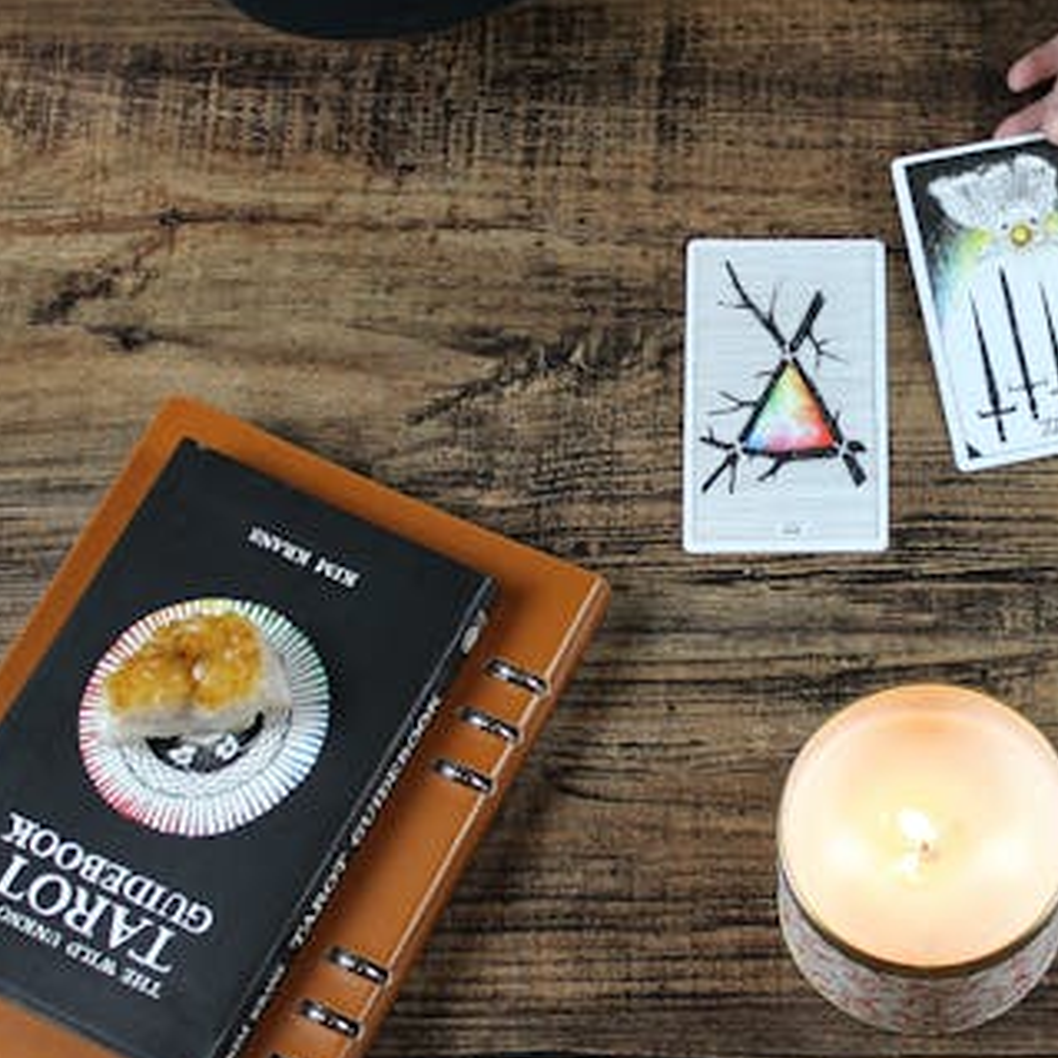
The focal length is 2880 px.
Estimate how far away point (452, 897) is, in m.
0.98
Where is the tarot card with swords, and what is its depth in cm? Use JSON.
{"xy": [1019, 300], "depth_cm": 105.2}
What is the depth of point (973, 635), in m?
1.02
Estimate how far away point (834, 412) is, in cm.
103.6
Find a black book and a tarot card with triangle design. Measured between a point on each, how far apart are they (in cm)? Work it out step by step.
Black book: pixel (194, 800), depth ≈ 93.7 cm
Tarot card with triangle design: pixel (784, 399), depth ≈ 103.6 cm
Gap in the image plane ≈ 22.6 cm
Depth gap = 103.6 - 93.7 = 9.9 cm
Total distance = √(gap in the image plane² + depth gap²) = √(22.6² + 9.9²) = 24.7 cm
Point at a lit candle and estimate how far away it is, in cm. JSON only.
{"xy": [926, 857], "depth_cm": 90.5}
